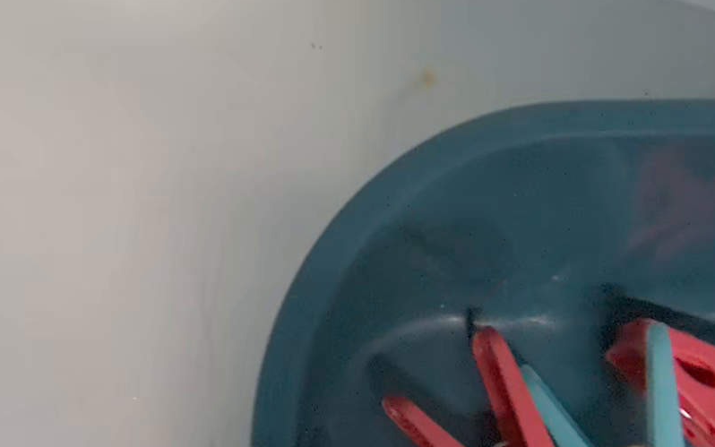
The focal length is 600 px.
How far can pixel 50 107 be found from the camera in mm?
167

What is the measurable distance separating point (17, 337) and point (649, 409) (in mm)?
157

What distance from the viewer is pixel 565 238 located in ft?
0.455

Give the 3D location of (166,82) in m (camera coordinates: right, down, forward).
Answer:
(-0.057, -0.037, 0.175)

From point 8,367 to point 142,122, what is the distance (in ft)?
0.239

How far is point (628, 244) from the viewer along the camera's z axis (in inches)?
5.61

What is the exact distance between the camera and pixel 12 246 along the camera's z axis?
15.2 centimetres

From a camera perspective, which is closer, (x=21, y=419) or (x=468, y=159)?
(x=468, y=159)

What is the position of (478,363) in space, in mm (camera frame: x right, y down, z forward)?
(30, 35, 158)

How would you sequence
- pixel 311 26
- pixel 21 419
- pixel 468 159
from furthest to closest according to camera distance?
1. pixel 311 26
2. pixel 21 419
3. pixel 468 159

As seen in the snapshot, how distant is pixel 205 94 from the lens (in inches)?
6.91

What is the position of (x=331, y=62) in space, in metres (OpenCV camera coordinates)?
(-0.009, -0.043, 0.186)

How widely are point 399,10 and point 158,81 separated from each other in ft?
0.249

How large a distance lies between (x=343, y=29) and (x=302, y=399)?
12.7cm

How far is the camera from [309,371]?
0.309 ft

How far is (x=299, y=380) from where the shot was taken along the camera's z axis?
8.9 cm

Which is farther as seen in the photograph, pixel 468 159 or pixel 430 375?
pixel 430 375

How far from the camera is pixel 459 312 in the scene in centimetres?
16.1

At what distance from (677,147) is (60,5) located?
6.50 inches

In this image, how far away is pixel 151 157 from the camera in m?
0.166

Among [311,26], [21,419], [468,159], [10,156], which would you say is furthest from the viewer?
[311,26]

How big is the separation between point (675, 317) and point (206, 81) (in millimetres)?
140

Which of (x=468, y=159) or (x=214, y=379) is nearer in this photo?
(x=468, y=159)
